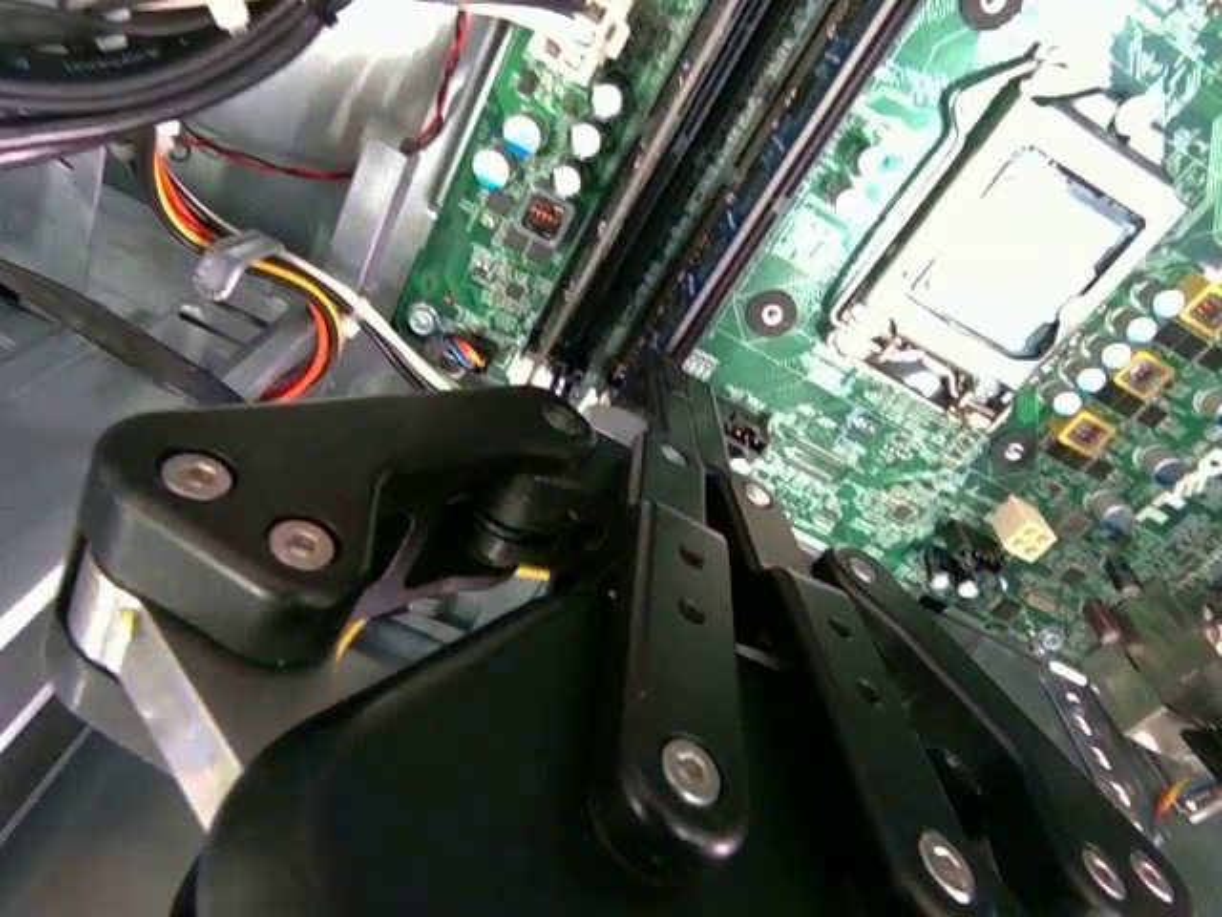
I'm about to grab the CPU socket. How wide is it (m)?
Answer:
0.052 meters
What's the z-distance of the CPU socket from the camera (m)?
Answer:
0.160 meters
